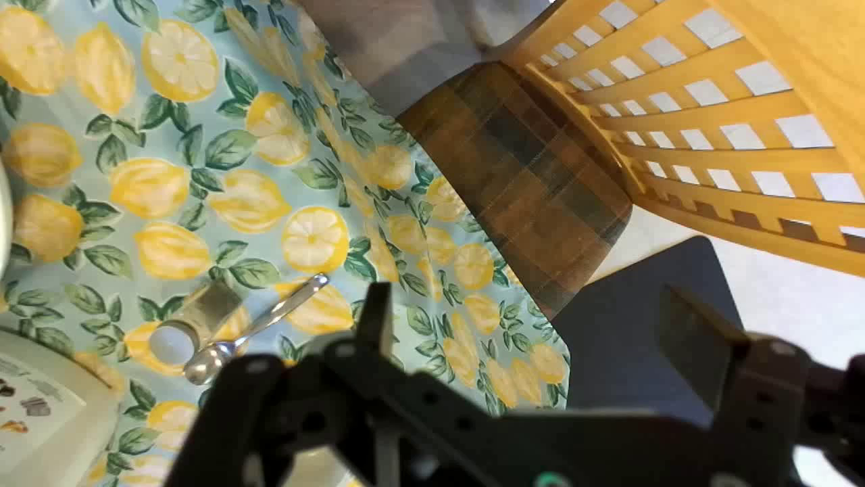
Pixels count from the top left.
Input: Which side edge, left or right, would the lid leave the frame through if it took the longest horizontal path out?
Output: right
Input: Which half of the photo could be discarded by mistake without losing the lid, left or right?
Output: right
